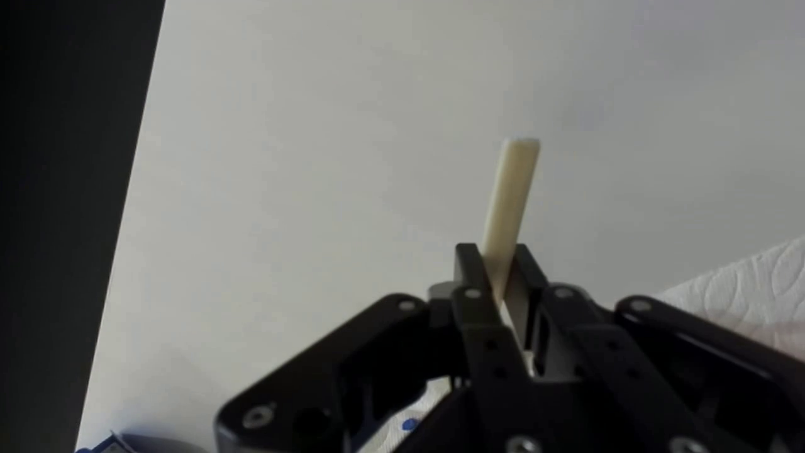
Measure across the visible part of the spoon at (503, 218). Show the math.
Actual size ≈ 1.1 cm
Edge pixels: (487, 215), (520, 223)
Size in pixels = √((520 - 487)² + (223 - 215)²) = 34 px
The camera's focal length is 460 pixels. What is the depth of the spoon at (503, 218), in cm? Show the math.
Depth = focal length · actual size / size in pixels = 460 · 1.1 / 34 = 14.9 cm
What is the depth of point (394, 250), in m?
0.222
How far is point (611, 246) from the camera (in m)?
0.201
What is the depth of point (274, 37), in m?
0.215
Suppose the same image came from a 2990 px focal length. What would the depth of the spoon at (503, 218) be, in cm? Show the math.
Depth = focal length · actual size / size in pixels = 2990 · 1.1 / 34 = 96.7 cm
